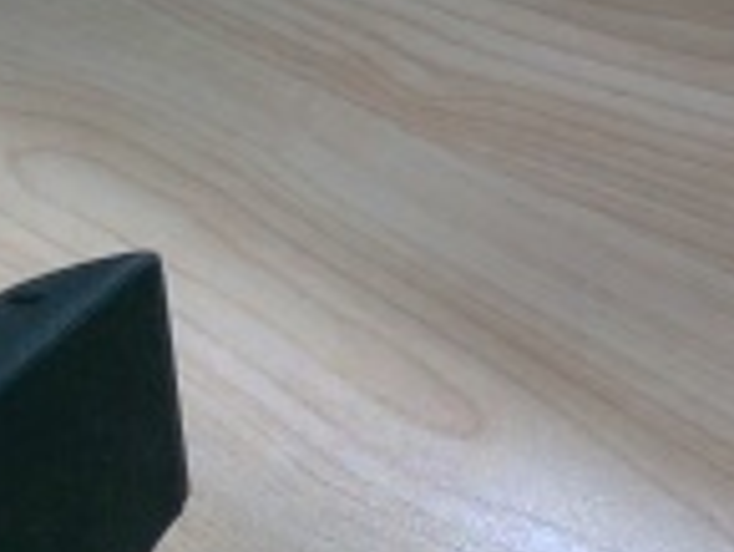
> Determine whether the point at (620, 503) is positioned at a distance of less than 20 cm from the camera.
Yes.
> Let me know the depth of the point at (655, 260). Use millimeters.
137 mm.
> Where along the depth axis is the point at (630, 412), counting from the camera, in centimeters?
12.2 cm.
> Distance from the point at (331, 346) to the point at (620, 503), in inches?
1.5 in.
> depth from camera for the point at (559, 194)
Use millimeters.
148 mm.
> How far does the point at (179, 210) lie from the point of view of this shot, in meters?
0.154 m.
